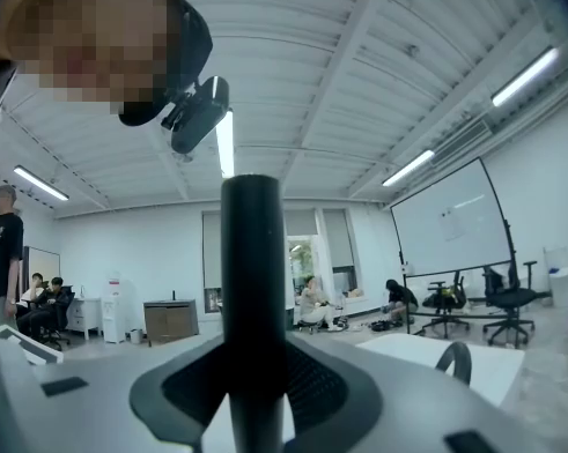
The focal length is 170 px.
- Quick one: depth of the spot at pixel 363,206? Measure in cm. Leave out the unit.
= 423.6
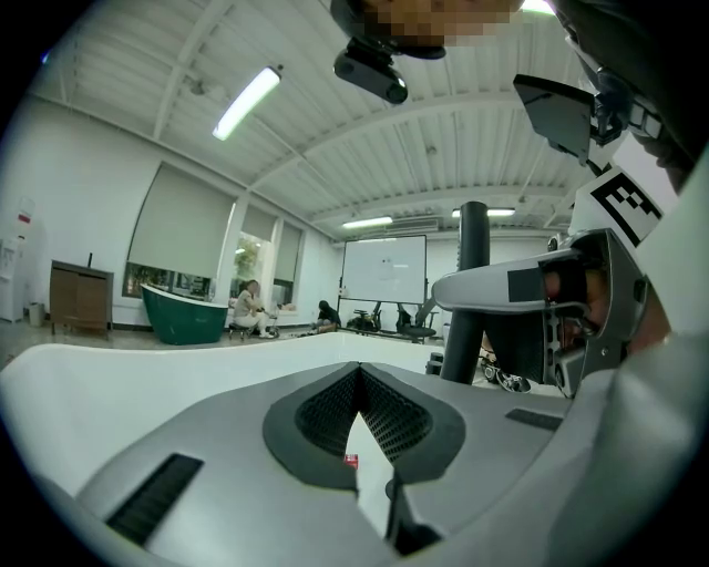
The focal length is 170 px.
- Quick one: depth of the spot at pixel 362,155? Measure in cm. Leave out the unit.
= 206.6
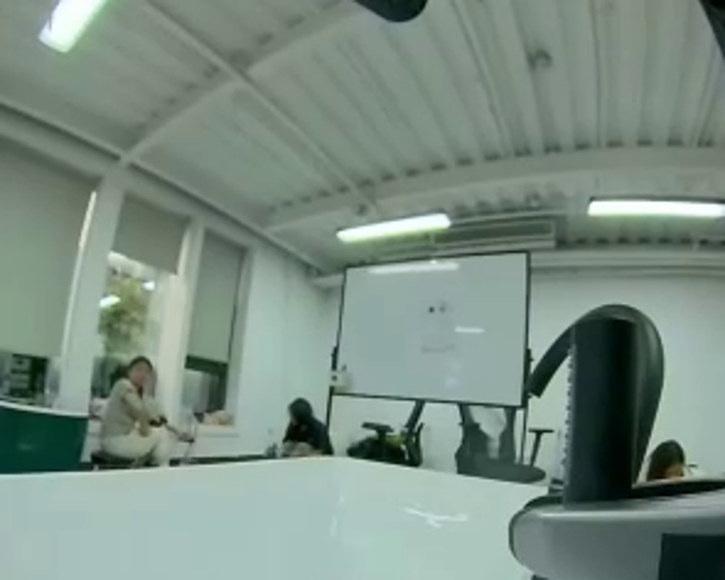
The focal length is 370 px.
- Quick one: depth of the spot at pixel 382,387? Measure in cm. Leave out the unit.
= 216.1
